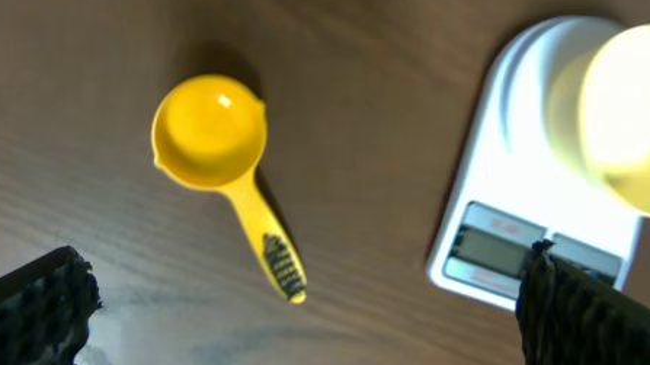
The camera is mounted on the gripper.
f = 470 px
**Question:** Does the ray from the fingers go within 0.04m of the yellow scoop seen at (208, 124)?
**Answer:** No.

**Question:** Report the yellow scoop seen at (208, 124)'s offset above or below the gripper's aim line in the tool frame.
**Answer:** Down: 59mm.

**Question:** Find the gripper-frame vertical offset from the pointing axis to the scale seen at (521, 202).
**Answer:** Down: 127mm.

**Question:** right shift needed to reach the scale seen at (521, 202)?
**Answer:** Yes.

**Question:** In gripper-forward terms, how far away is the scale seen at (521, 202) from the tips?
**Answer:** 197mm.

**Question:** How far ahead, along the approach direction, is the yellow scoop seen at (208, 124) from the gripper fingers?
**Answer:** 185mm.

